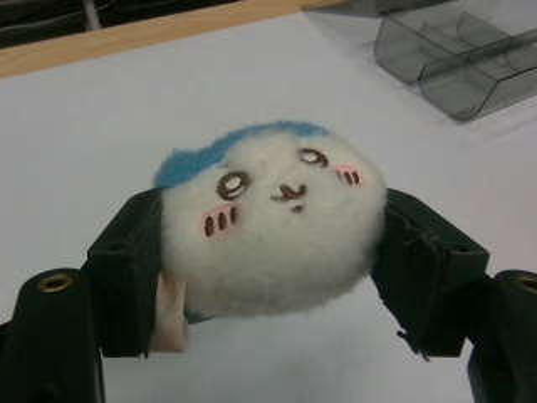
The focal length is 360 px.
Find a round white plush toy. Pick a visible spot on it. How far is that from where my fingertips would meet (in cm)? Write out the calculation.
Where the fingertips would meet: pixel (268, 222), depth ≈ 11.2 cm
Round white plush toy: pixel (272, 197), depth ≈ 7.4 cm
Forward = object depth - fingertip depth = 7.4 - 11.2 = -3.8 cm
Right of the fingertips ≈ -0.3 cm
Down from the fingertips ≈ -0.7 cm
Distance = √(forward² + right² + down²) = √((-3.8)² + (-0.3)² + (-0.7)²) = 3.9 cm
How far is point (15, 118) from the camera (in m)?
0.291
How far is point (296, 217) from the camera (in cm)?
7.3
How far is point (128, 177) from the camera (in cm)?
25.5
